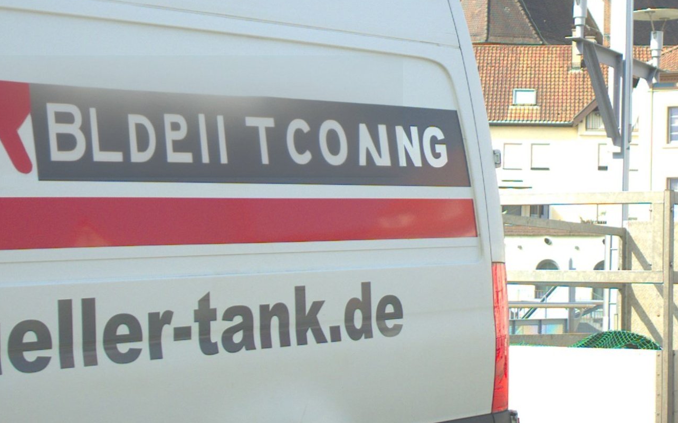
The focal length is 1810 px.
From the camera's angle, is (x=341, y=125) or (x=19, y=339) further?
(x=341, y=125)

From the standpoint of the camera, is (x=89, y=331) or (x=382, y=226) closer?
(x=89, y=331)

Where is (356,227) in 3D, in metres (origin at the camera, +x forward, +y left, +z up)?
(6.15, -0.06, -0.05)

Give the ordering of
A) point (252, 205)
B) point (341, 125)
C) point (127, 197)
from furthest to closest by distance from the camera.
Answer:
1. point (341, 125)
2. point (252, 205)
3. point (127, 197)

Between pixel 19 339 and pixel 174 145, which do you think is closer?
pixel 19 339

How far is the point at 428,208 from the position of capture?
6505 mm

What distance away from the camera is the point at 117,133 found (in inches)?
208

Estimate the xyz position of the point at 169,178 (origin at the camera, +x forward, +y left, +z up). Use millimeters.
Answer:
(5446, 511, 98)

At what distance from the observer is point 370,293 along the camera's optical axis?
20.3 ft

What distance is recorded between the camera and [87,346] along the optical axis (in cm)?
510

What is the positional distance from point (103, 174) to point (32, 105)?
0.31 meters

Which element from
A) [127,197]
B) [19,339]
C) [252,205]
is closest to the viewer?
[19,339]

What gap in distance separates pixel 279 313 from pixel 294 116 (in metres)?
0.65

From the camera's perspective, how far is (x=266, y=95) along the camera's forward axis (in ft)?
19.2

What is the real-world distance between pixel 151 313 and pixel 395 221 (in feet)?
4.16

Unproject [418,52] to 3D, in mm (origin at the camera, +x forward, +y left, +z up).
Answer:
(6600, -288, 577)

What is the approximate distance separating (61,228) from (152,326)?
433 mm

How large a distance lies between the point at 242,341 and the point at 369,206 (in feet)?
2.81

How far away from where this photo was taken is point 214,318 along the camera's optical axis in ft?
18.1

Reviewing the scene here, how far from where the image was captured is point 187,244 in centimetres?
548

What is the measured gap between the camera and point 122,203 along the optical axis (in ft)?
17.3

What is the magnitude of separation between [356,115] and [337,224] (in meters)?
0.42

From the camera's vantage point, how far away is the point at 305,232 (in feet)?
19.5
